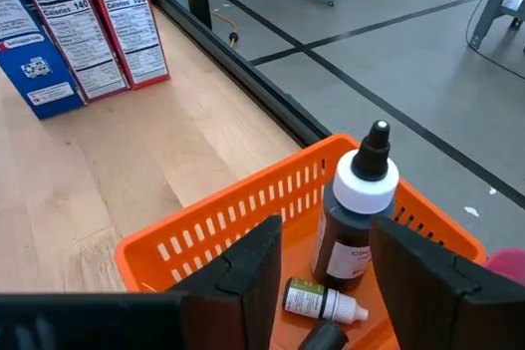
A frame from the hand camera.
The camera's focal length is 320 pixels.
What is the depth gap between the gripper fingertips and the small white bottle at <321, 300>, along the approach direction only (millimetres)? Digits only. 45
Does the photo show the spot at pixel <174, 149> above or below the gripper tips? above
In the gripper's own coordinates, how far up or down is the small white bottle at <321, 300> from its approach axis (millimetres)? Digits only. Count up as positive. -72
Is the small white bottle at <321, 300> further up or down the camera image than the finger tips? down
